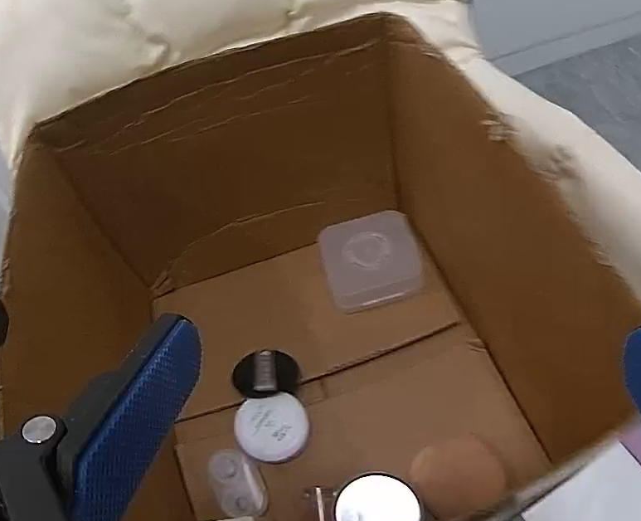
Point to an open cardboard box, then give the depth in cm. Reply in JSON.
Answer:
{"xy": [523, 184], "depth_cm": 22.8}

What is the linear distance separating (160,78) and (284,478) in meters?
0.295

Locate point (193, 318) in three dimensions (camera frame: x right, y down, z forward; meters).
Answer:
(-0.116, 0.055, 0.457)

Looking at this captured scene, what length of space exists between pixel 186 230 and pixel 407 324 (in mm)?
203

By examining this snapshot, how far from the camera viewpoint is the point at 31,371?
235 millimetres

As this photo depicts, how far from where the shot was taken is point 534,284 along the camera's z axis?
0.834 feet

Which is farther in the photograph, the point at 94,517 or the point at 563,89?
the point at 563,89

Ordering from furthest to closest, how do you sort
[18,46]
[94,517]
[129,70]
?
[129,70]
[18,46]
[94,517]

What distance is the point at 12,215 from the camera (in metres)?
0.263

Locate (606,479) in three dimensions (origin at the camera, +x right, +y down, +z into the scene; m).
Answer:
(0.176, 0.152, 0.275)

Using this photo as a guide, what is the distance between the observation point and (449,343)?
0.398 meters

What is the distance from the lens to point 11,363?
218 mm

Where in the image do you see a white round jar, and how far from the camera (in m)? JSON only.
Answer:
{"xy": [272, 426], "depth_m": 0.366}

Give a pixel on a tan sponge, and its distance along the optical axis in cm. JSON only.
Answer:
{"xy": [458, 470], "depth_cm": 32.7}

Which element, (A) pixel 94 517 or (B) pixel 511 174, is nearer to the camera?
(A) pixel 94 517

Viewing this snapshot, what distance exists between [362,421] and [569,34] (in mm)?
1221

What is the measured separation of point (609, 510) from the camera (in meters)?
0.263

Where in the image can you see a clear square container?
(371, 260)

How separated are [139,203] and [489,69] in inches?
13.29

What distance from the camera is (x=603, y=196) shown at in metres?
0.327

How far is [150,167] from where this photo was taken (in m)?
0.374

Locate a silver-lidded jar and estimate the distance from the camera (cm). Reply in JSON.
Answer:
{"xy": [380, 509], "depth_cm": 28.5}
